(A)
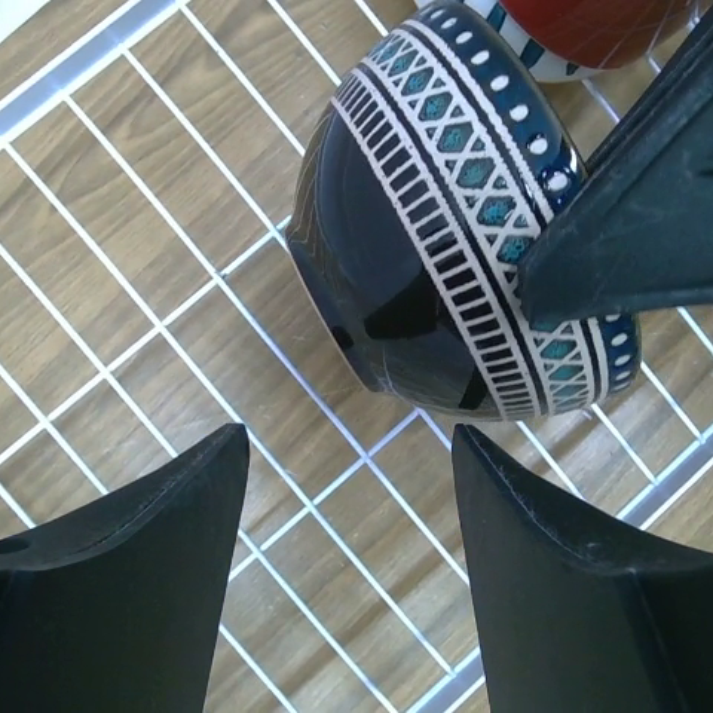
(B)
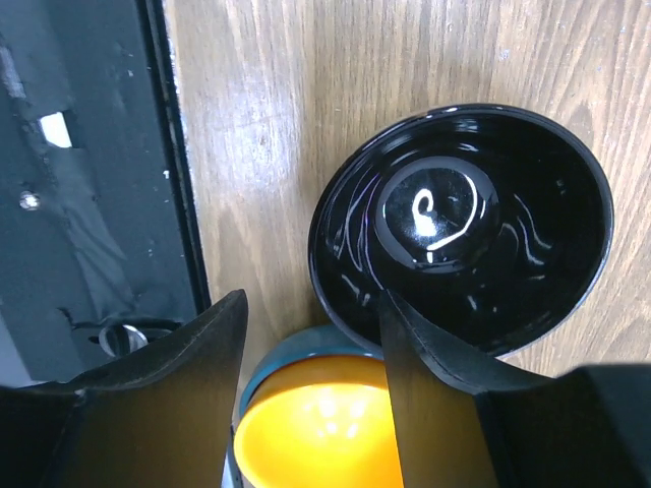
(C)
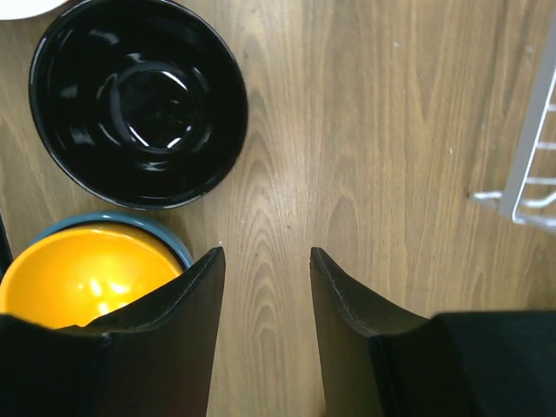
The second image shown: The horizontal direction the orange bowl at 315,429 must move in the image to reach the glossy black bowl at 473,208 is right.
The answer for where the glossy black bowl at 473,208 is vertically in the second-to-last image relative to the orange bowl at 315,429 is up.
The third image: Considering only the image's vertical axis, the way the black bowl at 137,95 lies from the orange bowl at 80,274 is up.
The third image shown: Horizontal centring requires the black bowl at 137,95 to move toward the right.
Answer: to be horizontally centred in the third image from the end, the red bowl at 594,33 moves left.
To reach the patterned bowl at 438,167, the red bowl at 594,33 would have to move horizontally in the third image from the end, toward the left.
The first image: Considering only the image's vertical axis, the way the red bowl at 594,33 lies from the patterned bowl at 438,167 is up.
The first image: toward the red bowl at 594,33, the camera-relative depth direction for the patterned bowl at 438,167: farther
